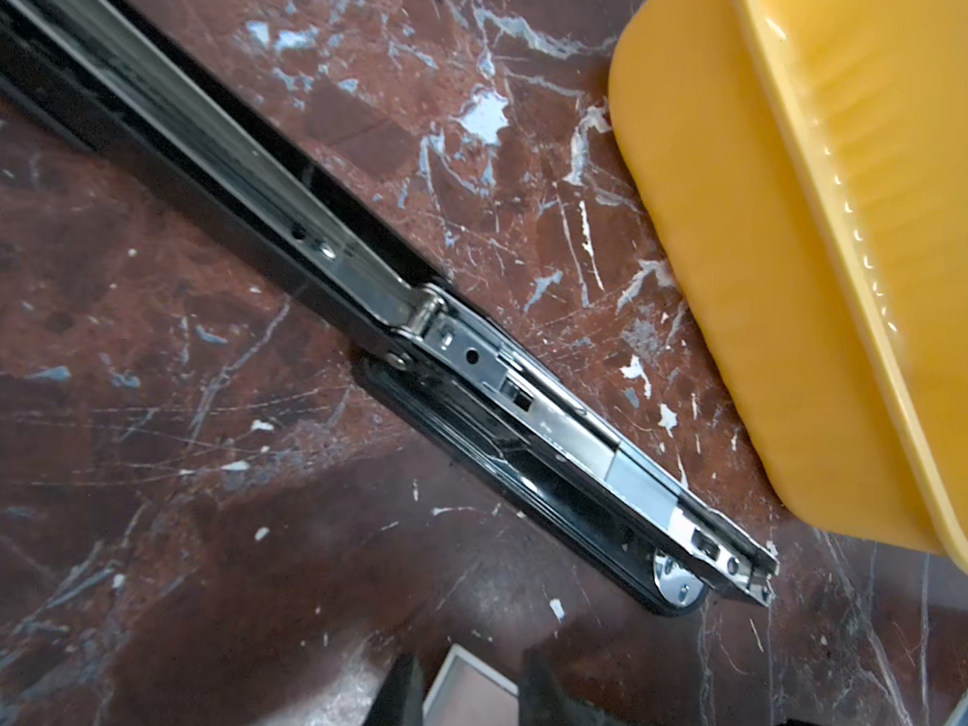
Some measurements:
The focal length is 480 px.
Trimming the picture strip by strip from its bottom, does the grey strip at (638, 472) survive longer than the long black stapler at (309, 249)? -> no
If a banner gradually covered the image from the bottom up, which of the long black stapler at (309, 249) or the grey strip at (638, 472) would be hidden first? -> the grey strip
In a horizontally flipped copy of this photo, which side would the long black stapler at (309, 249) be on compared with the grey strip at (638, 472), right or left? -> right
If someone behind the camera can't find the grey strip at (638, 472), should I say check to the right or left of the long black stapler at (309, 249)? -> right
